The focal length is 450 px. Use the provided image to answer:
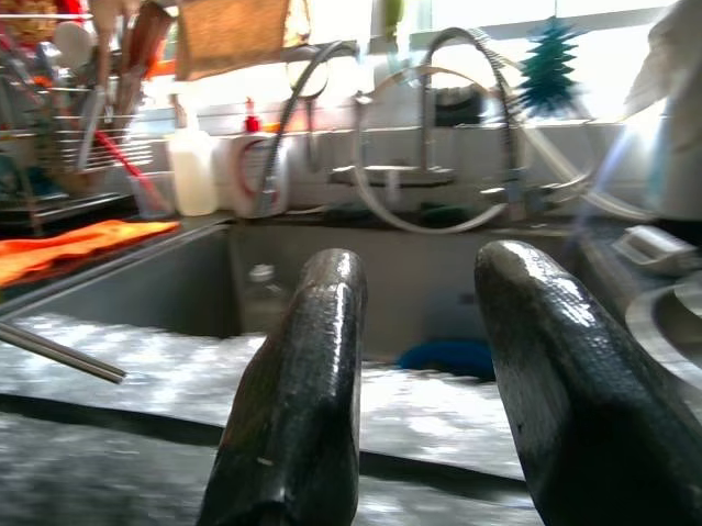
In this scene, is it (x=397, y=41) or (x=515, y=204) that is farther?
(x=397, y=41)

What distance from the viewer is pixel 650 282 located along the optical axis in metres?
0.379

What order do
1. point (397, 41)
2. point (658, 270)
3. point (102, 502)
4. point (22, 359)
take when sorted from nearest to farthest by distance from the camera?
point (102, 502), point (22, 359), point (658, 270), point (397, 41)

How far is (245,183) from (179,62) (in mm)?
237

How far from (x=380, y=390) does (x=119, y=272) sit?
1.441 ft

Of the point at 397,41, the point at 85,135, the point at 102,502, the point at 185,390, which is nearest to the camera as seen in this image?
the point at 102,502

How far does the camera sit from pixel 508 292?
8.0cm

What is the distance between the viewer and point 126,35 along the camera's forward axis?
2.251ft

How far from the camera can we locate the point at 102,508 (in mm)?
180

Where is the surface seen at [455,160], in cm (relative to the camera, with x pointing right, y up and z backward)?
(14.4, 14.2, -60.7)

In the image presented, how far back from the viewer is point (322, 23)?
2.266 feet

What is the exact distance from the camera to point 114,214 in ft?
2.615

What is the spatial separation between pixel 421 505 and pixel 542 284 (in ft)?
0.363

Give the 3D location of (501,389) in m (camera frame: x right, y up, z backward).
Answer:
(0.030, -0.026, -0.089)

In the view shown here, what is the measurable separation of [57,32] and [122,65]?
92mm

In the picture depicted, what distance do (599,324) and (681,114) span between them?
474 millimetres

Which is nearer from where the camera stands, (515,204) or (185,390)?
(185,390)

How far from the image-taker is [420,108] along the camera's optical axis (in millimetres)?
597

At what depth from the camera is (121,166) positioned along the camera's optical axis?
0.747 meters

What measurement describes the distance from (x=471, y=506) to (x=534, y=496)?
0.087 metres

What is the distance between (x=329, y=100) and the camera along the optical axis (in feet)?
2.303

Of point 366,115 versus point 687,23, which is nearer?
point 687,23

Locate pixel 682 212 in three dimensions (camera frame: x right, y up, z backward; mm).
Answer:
(343, 52, -451)
